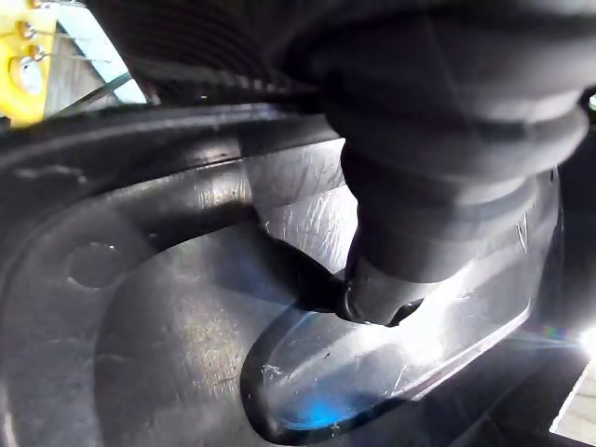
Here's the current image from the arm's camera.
### How far from the camera would you say the spot at pixel (268, 346) is (mm)? Don't use digits.
one hundred two millimetres

### Please determine how far apart the spot at pixel (208, 88) and the spot at pixel (278, 356) are. (in mm) Don't use digits.
eighty-seven millimetres

### Along the viewing direction, how far away is the spot at pixel (208, 88) (mm)? Don't use digits.
sixty-seven millimetres

### Could you figure out which of the spot at pixel (175, 331) and the spot at pixel (278, 356) is farther away?
the spot at pixel (278, 356)

### Estimate depth: the spot at pixel (131, 341). (in mm) Don't use digits.
seventy-three millimetres

### Distance, the spot at pixel (206, 352) to the spot at pixel (175, 331) (mm)? Don't use digits.
fourteen millimetres

